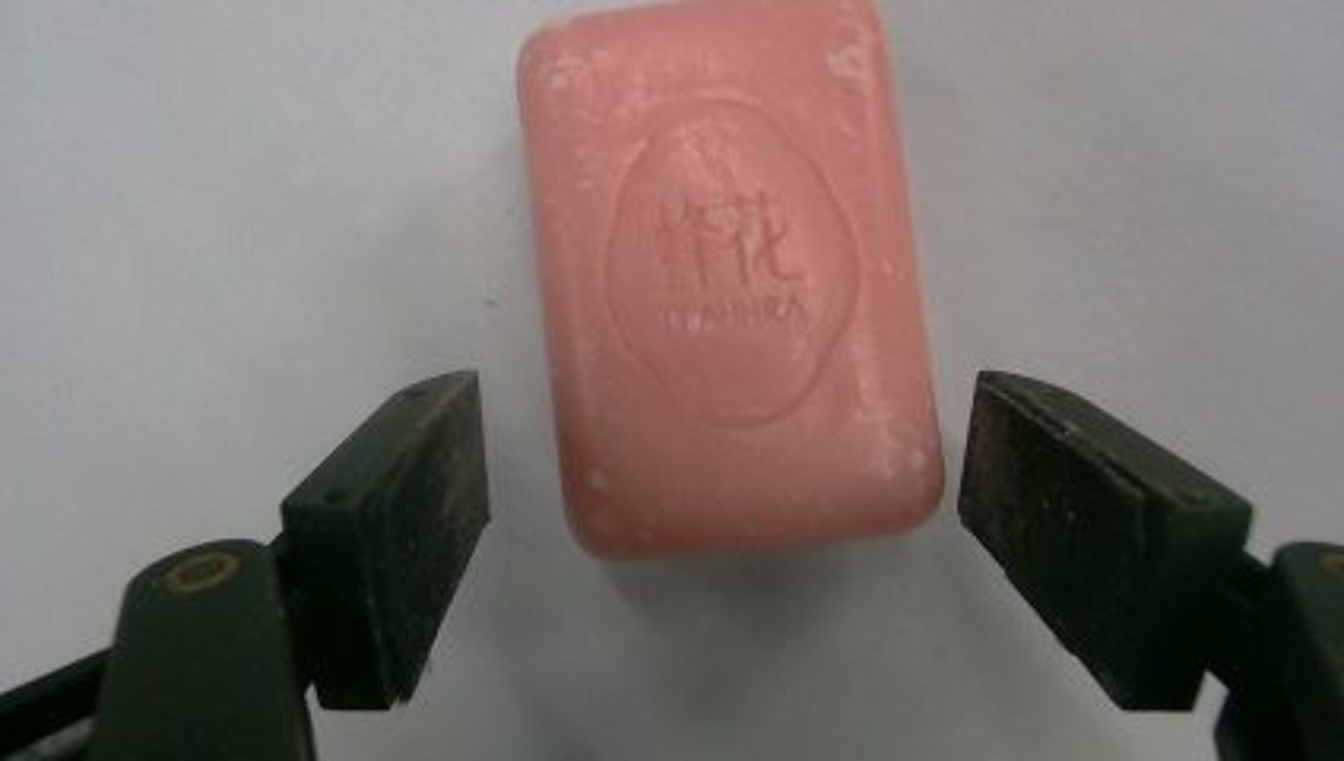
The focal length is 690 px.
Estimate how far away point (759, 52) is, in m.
0.091
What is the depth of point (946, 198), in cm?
11.7
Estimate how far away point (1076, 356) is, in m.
0.115
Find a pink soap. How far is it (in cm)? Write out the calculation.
Position in the image: (730, 277)
Edges: (544, 296), (916, 254)
Apparent size = sqrt((916 - 544)^2 + (296 - 254)^2) = 374 px
Physical size: about 4.9 cm
Depth = focal length * physical size / apparent size = 690 * 4.9 / 374 = 9.0 cm
